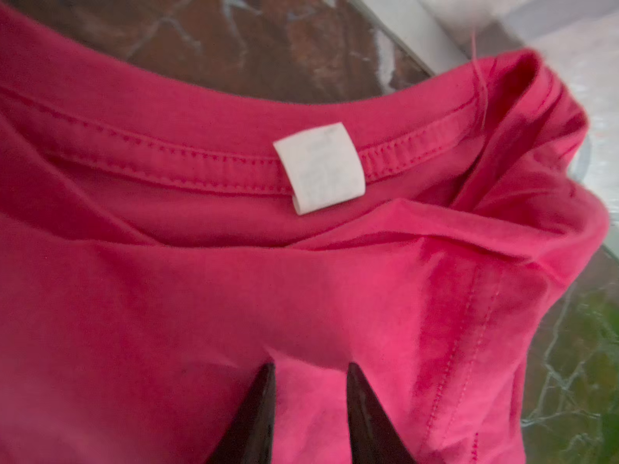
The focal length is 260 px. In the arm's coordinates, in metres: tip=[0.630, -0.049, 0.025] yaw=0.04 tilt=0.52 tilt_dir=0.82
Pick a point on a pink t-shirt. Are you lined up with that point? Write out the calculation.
Pink t-shirt: at (137, 271)
Spot straight below the gripper: (304, 375)
Gap right in the picture ≈ -0.050 m
Gap up in the picture ≈ 0.042 m
Picture right, in the arm's axes = (cos(yaw), sin(yaw)) = (cos(0.04), sin(0.04)) = (0.999, 0.040)
Picture up, in the arm's axes = (-sin(yaw), cos(yaw)) = (-0.040, 0.999)
Move = gap right × picture right + gap up × picture up = -0.050 × (0.999, 0.040) + 0.042 × (-0.040, 0.999) = (-0.052, 0.040) m
Target = tip + move = (0.630, -0.049) + (-0.052, 0.040) = (0.578, -0.009) m
Distance to move = √((-0.052)² + 0.040²) = 0.066 m
Lined up (within 0.02 m)? 0.066 ≥ 0.02, so no
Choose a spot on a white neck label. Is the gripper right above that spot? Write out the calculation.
White neck label: at (317, 153)
Spot straight below the gripper: (304, 375)
Gap right in the picture ≈ 0.005 m
Gap up in the picture ≈ 0.076 m
Picture right, in the arm's axes = (cos(yaw), sin(yaw)) = (cos(0.04), sin(0.04)) = (0.999, 0.040)
Picture up, in the arm's axes = (-sin(yaw), cos(yaw)) = (-0.040, 0.999)
Move = gap right × picture right + gap up × picture up = 0.005 × (0.999, 0.040) + 0.076 × (-0.040, 0.999) = (0.002, 0.076) m
Target = tip + move = (0.630, -0.049) + (0.002, 0.076) = (0.632, 0.027) m
Distance to move = √(0.002² + 0.076²) = 0.076 m
Lined up (within 0.02 m)? 0.076 ≥ 0.02, so no
